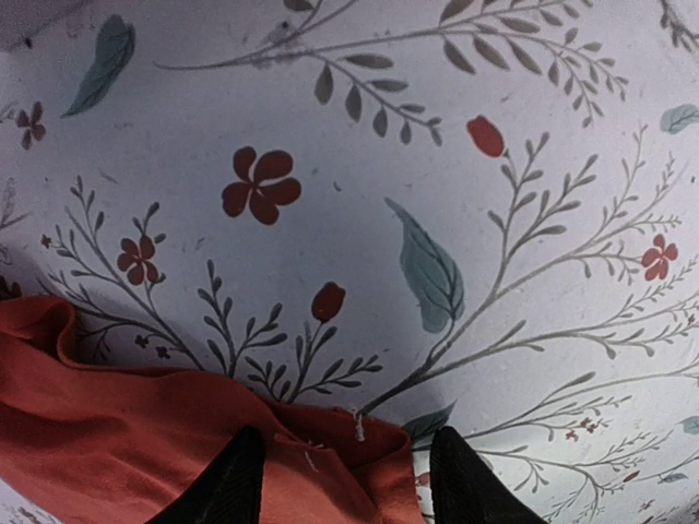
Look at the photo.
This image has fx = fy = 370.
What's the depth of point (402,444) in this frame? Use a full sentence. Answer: Point (402,444) appears at a camera distance of 92 millimeters.
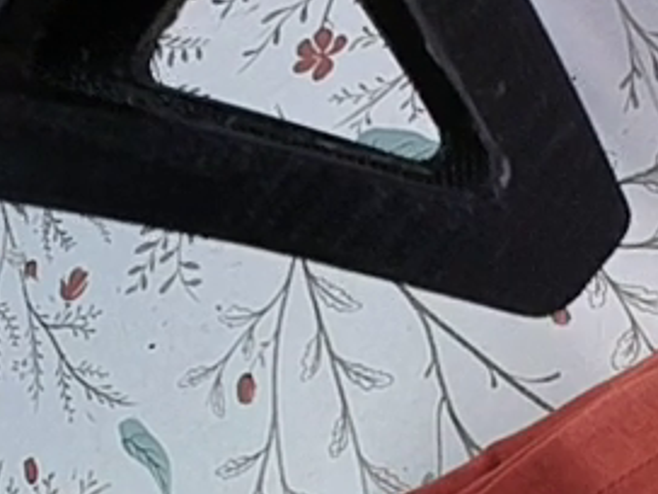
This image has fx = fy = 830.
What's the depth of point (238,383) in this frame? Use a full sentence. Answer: Point (238,383) appears at a camera distance of 207 millimeters.
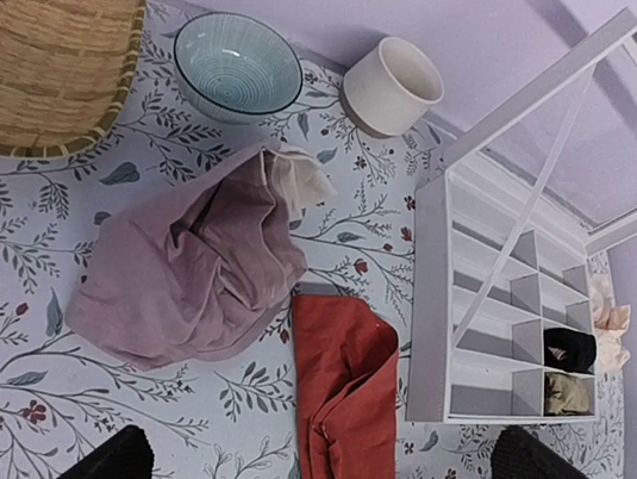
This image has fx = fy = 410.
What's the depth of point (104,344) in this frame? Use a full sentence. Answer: Point (104,344) appears at a camera distance of 233 millimeters.
